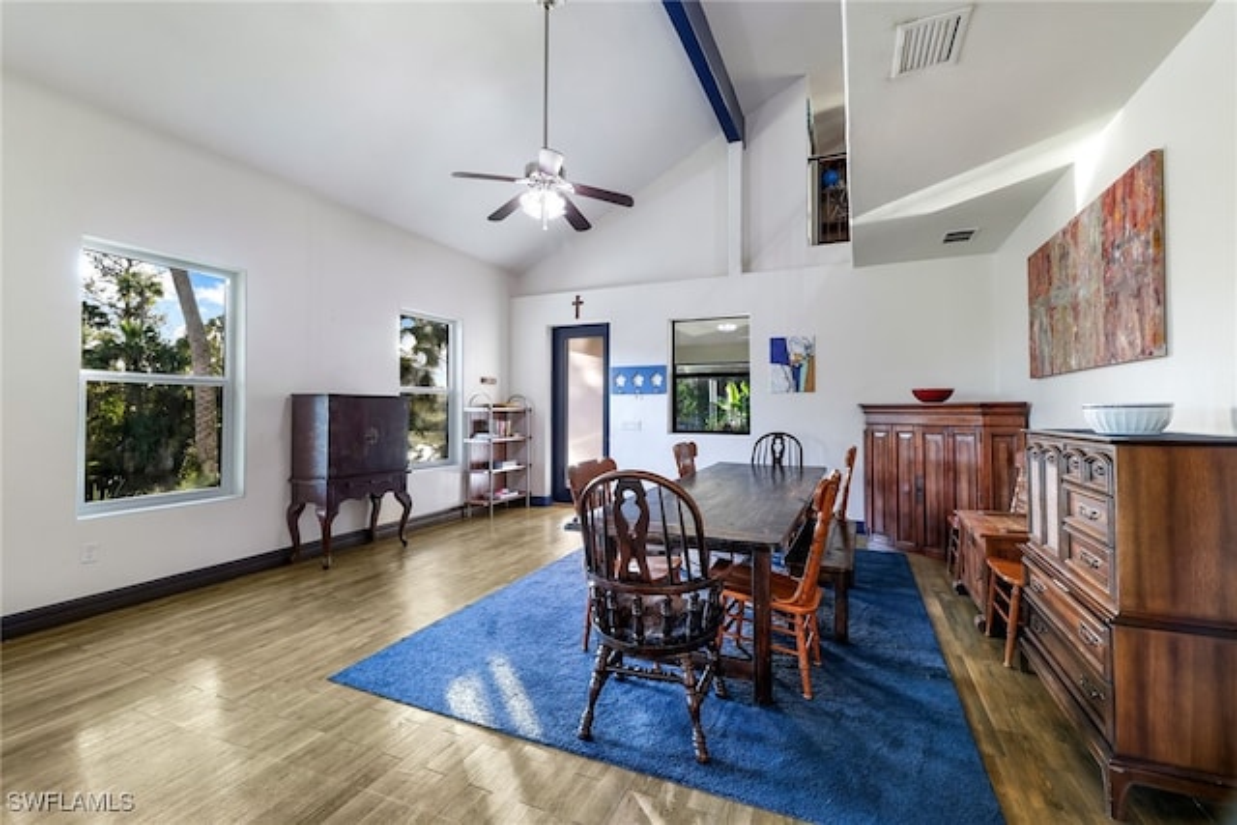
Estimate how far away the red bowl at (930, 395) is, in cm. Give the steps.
Edges: (911, 392), (954, 391)
Real span ≈ 35.8 cm
Apparent span = √((954 - 911)² + (392 - 391)²) = 43 px
Focal length ≈ 530 px
Distance = focal length × real span / apparent span = 530 × 35.8 / 43 = 441.3 cm
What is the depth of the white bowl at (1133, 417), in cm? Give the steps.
Edges: (1083, 418), (1172, 418)
Real span ≈ 27.6 cm
Apparent span = 1172 - 1083 = 89 px
Distance = focal length × real span / apparent span = 530 × 27.6 / 89 = 164.4 cm
